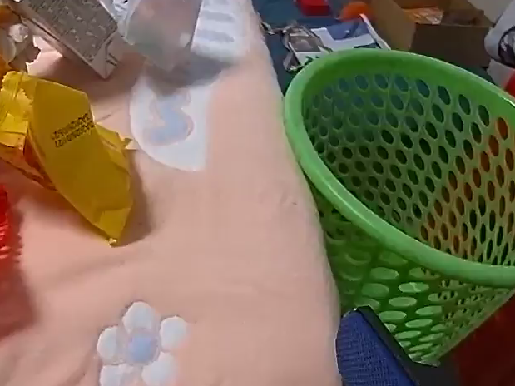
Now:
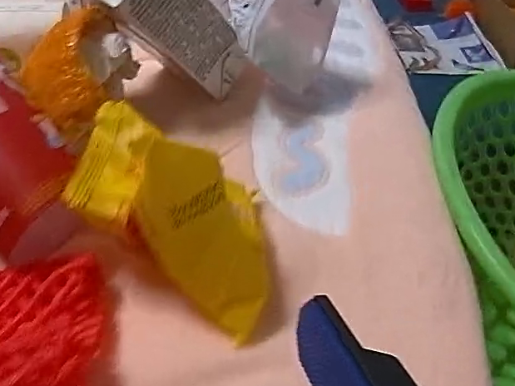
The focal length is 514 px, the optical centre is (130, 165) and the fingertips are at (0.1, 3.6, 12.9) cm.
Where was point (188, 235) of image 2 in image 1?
[66, 152]
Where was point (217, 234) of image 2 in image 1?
[88, 154]
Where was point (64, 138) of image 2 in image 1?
out of view
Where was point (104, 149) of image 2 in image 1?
[7, 101]
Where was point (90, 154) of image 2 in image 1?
out of view
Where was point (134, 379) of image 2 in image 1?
[33, 272]
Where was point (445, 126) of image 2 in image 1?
[296, 90]
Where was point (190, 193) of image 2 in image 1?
[66, 121]
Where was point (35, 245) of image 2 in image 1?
out of view
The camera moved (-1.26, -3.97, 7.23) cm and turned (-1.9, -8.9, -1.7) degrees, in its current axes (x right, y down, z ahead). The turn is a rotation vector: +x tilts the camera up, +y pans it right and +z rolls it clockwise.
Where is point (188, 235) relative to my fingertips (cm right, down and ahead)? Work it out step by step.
In image 1: (66, 152)
Lens distortion: small
Corrected for the turn = (66, 152) rotated by (1.9, 8.9, 1.7) degrees = (147, 134)
Disparity in y = 134 − 235 = -101 px
Pixels from centre = 134 − 165 = -31 px
Depth = (focal length × move down − pixels from centre × move ahead) ÷ disparity = (514 × (-3.97) − (-31) × 7.23) ÷ (-101) = (-2040.58 − (-224.13)) ÷ (-101) = -1816.45 ÷ (-101) = 18.0 cm
Right of the camera = (x − centre x) × depth ÷ focal length = (188 − 130) × 18.0 ÷ 514 = 2.0 cm
Down from the camera = (y − centre y) × depth ÷ focal length = (235 − 165) × 18.0 ÷ 514 = 2.5 cm
From the fingertips = (right, down, depth) − fingertips = (2.0, 2.5, 18.0) − (0.1, 3.6, 12.9) = (1.9, -1.1, 5.1) cm
Between the fingers? no
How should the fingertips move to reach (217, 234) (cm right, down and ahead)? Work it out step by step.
In image 1: (88, 154)
Lens distortion: small
Corrected for the turn = (88, 154) rotated by (1.9, 8.9, 1.7) degrees = (169, 137)
Disparity in y = 137 − 234 = -97 px
Pixels from centre = 137 − 165 = -28 px
Depth = (focal length × move down − pixels from centre × move ahead) ÷ disparity = (514 × (-3.97) − (-28) × 7.23) ÷ (-97) = (-2040.58 − (-202.44)) ÷ (-97) = -1838.14 ÷ (-97) = 18.9 cm
Right of the camera = (x − centre x) × depth ÷ focal length = (217 − 130) × 18.9 ÷ 514 = 3.2 cm
Down from the camera = (y − centre y) × depth ÷ focal length = (234 − 165) × 18.9 ÷ 514 = 2.5 cm
From the fingertips = (right, down, depth) − fingertips = (3.2, 2.5, 18.9) − (0.1, 3.6, 12.9) = (3.1, -1.1, 6.0) cm
Between the fingers? no
